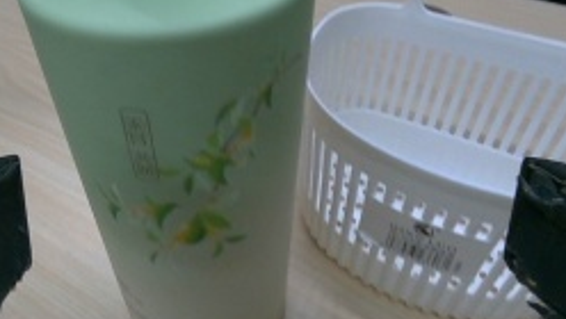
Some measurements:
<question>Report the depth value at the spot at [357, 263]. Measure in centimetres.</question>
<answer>25.4 centimeters</answer>
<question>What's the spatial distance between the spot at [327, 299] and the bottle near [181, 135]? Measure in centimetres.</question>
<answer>16.5 centimeters</answer>
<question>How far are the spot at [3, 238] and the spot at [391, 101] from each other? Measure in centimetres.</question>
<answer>27.8 centimeters</answer>
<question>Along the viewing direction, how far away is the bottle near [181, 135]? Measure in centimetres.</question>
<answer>12.2 centimeters</answer>
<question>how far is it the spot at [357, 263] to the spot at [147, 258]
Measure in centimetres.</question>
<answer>12.4 centimeters</answer>
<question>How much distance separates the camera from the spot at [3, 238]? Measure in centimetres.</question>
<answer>7.7 centimeters</answer>
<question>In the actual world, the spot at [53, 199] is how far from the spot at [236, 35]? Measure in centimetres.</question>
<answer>23.4 centimeters</answer>
